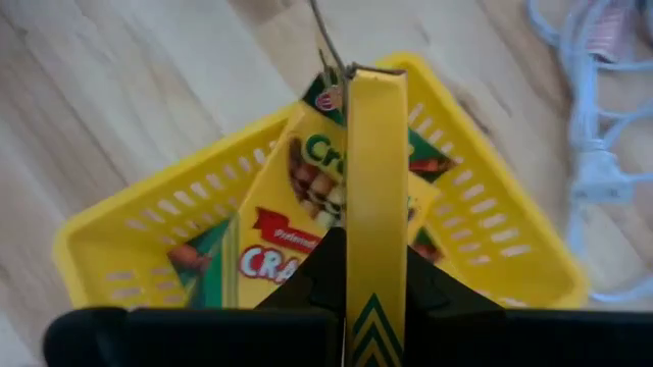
point 355,33 distance from viewpoint (inches): 7.5
which farther point 447,114 vs the crayon box located at 377,194: point 447,114
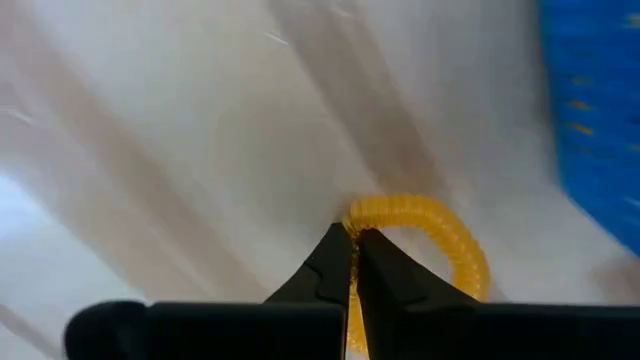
point 165,39 distance from viewpoint (inches): 3.4
which farther point 381,310 vs point 451,273: point 451,273
